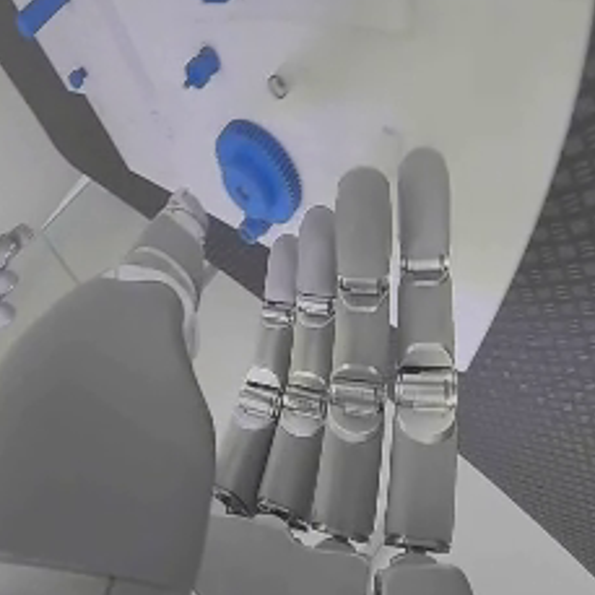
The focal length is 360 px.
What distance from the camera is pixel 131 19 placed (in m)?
0.17

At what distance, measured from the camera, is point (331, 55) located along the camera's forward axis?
129 millimetres

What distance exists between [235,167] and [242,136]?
0.071ft

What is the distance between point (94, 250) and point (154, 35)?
44.54 inches

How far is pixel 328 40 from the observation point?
125mm

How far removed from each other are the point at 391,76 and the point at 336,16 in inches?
1.03

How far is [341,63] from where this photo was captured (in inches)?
5.09

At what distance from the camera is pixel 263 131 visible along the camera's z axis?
0.18m

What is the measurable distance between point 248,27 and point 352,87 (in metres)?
0.05

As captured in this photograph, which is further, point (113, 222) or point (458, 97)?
point (113, 222)

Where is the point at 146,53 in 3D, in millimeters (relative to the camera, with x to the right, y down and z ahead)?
(-87, -127, 190)

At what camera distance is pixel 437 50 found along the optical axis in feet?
0.34

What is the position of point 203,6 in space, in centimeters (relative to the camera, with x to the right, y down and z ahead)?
(-3.6, -10.7, 13.8)

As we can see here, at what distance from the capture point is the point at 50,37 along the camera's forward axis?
22.3cm

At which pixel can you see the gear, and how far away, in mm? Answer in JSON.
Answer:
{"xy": [255, 167], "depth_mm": 193}

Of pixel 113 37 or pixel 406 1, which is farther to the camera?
pixel 113 37

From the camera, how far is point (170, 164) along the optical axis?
0.28 metres
